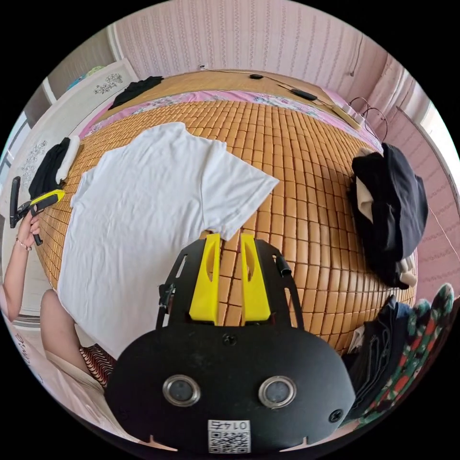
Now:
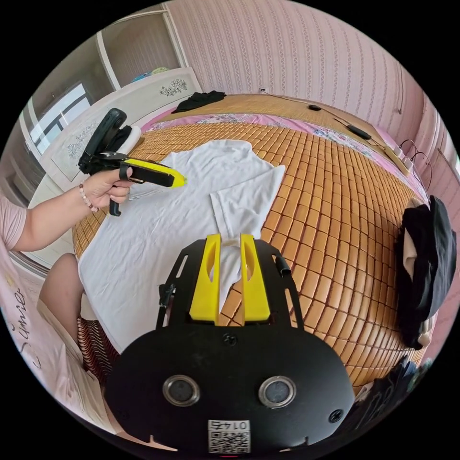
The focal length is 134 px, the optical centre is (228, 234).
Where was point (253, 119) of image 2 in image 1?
[190, 97]
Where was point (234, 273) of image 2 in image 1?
hidden
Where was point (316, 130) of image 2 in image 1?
[257, 97]
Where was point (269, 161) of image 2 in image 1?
[206, 137]
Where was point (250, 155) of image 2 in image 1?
[183, 135]
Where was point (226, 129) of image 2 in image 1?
[163, 113]
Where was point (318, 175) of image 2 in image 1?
[258, 140]
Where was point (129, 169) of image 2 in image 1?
moved
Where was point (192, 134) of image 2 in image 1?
[129, 127]
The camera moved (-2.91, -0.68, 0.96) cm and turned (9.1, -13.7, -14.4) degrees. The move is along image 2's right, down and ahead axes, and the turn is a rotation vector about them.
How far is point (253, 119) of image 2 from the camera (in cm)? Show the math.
Same point in image 1: (190, 97)
Lens distortion: too large to triangulate
Depth ≈ 43.5 cm
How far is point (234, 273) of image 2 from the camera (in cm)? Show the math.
Same point in image 1: hidden, so can't triangulate
Depth ≈ 16.9 cm
